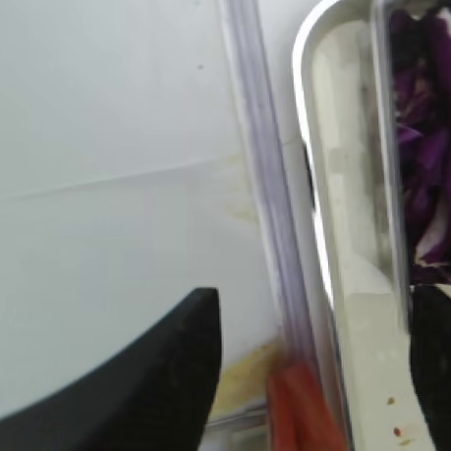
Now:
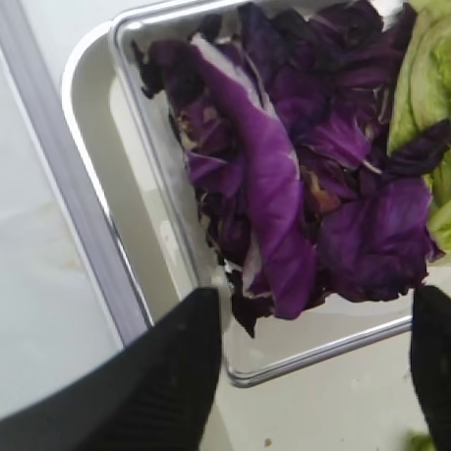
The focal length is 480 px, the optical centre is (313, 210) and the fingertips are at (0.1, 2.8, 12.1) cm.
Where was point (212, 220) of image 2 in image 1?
[404, 188]
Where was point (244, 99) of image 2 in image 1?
out of view
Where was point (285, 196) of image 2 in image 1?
out of view
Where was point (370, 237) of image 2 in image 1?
out of view
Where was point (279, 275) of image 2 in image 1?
out of view
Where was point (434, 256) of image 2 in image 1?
out of view
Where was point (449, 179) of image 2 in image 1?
out of view
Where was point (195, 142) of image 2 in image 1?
[399, 112]
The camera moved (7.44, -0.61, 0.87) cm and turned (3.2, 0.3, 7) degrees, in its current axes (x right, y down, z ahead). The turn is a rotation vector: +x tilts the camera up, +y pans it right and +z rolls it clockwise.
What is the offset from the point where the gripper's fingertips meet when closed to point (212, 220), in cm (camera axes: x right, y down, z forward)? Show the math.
Match in image 1: (404, 188)
Lens distortion: small
Corrected for the turn = (404, 188) rotated by (-3.2, -0.3, -7) degrees = (400, 204)
Shift in x = 400 - 212 = 188 px
Pixels from centre = 400 - 313 = 87 px
Depth = (focal length * move right - pixels from centre * move ahead) / shift = (480 * 7.44 - 87 * 0.87) / 188 = (3571.2 - 75.69) / 188 = 3495.51 / 188 = 18.6 cm
Right of the camera = (x - centre x) * depth / focal length = (212 - 313) * 18.6 / 480 = -3.9 cm
Down from the camera = (y - centre y) * depth / focal length = (220 - 210) * 18.6 / 480 = 0.4 cm
Offset = (right, down, depth) - fingertips = (-3.9, 0.4, 18.6) - (0.1, 2.8, 12.1) = (-4.0, -2.4, 6.5) cm
Between the fingers? no
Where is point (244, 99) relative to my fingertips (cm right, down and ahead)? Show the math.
Match in image 1: out of view, so can't triangulate
Depth: about 16.7 cm
Right of the camera = (x - centre x) * depth / focal length = (244 - 313) * 16.7 / 480 = -2.4 cm
Down from the camera = (y - centre y) * depth / focal length = (99 - 210) * 16.7 / 480 = -3.9 cm
Offset = (right, down, depth) - fingertips = (-2.4, -3.9, 16.7) - (0.1, 2.8, 12.1) = (-2.5, -6.7, 4.6) cm
Between the fingers? no
